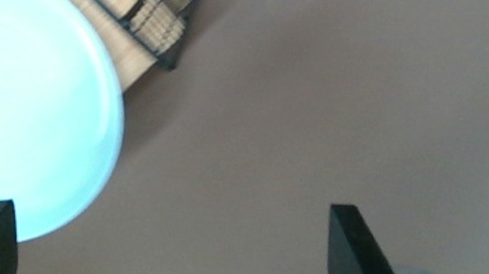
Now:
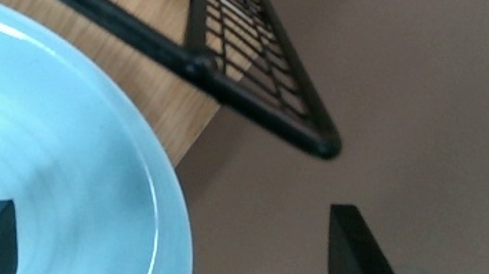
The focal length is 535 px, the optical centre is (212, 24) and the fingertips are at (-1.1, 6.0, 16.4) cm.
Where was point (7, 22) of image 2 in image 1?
out of view
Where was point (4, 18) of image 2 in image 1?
out of view
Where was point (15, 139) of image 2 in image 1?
[37, 58]
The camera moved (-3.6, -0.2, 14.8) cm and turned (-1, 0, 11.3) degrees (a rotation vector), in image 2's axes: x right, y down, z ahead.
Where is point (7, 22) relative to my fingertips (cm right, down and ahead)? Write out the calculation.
Same point in image 1: out of view, so can't triangulate
Depth: about 16.3 cm
Right of the camera = (x - centre x) * depth / focal length = (7 - 212) * 16.3 / 535 = -6.2 cm
Down from the camera = (y - centre y) * depth / focal length = (22 - 24) * 16.3 / 535 = -0.1 cm
Offset = (right, down, depth) - fingertips = (-6.2, -0.1, 16.3) - (-1.1, 6.0, 16.4) = (-5.1, -6.1, -0.1) cm
Would the fingertips close on that exact spot? no
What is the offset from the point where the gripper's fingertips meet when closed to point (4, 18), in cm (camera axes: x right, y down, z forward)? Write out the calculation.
Same point in image 1: out of view, so can't triangulate
Depth: about 16.2 cm
Right of the camera = (x - centre x) * depth / focal length = (4 - 212) * 16.2 / 535 = -6.3 cm
Down from the camera = (y - centre y) * depth / focal length = (18 - 24) * 16.2 / 535 = -0.2 cm
Offset = (right, down, depth) - fingertips = (-6.3, -0.2, 16.2) - (-1.1, 6.0, 16.4) = (-5.2, -6.2, -0.2) cm
Would the fingertips close on that exact spot? no
